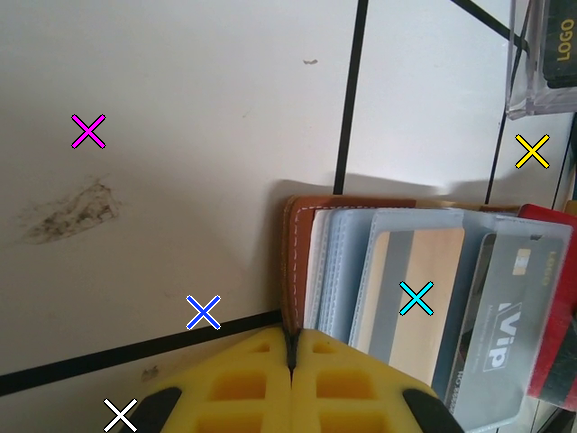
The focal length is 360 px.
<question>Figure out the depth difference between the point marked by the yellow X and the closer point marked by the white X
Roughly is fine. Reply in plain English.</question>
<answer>Looks like 11 cm.</answer>
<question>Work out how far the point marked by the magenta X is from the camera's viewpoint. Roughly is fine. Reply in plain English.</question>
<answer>6 cm or so.</answer>
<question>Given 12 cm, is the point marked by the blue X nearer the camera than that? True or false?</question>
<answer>true</answer>
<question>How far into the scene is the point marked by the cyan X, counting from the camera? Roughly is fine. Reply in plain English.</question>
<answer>11 cm.</answer>
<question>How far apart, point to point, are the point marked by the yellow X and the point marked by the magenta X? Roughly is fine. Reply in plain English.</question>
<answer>The distance is about 21 cm.</answer>
